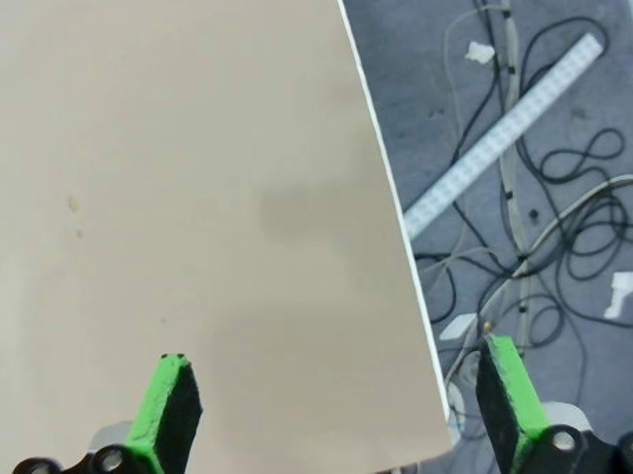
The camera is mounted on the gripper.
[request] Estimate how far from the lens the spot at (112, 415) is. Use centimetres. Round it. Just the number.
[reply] 39
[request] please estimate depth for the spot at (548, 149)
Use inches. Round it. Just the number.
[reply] 49
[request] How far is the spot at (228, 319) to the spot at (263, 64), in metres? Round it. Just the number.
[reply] 0.18
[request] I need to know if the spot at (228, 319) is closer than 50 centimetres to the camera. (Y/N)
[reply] Y.
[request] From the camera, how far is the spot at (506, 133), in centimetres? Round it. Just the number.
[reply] 124
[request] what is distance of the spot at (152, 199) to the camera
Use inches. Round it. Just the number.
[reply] 13
